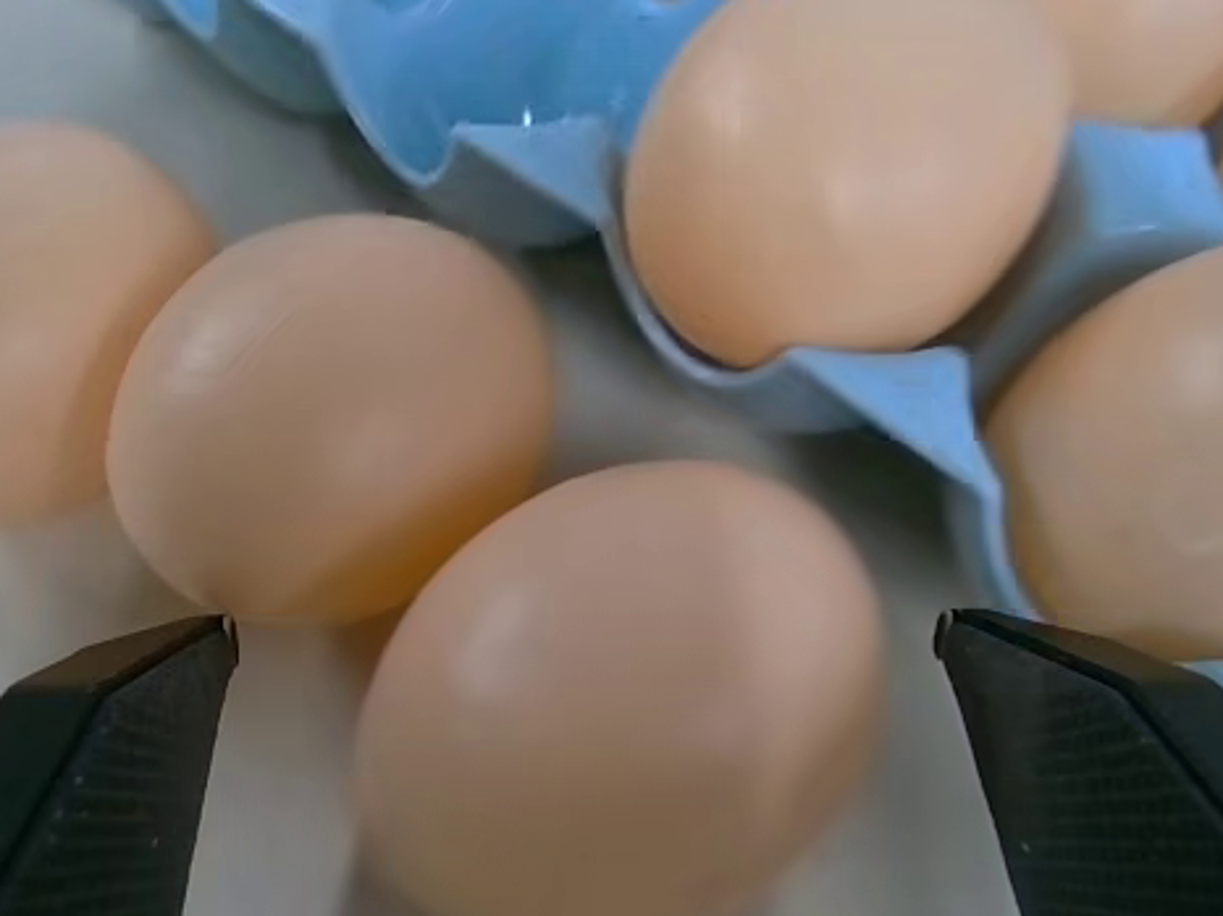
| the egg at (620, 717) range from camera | 3.1 inches |
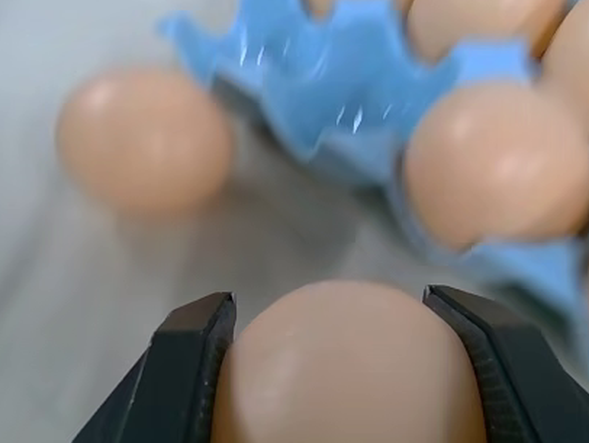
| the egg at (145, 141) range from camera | 5.6 inches |
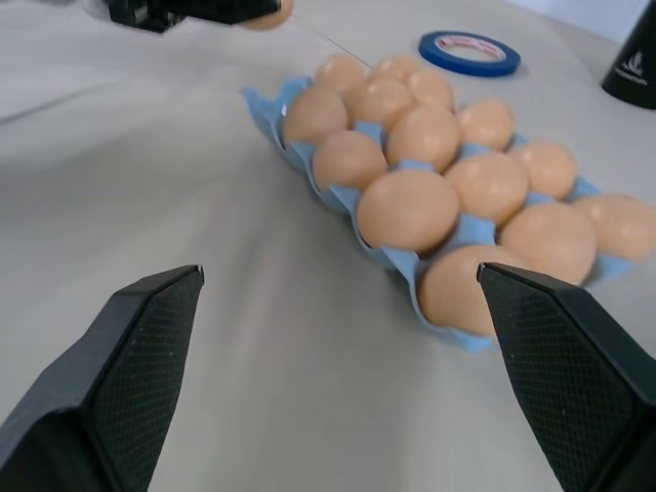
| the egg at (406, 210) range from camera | 7.2 inches |
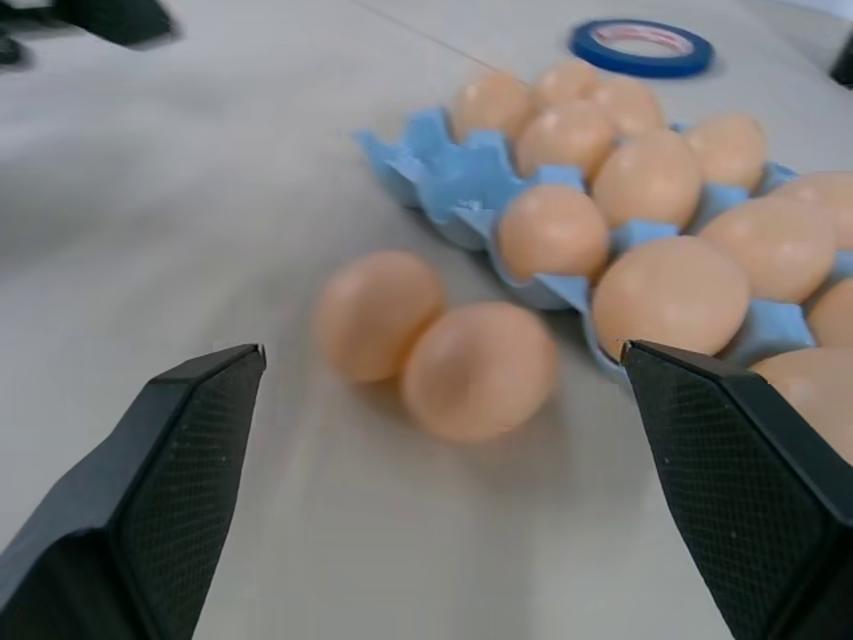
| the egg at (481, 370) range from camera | 5.6 inches |
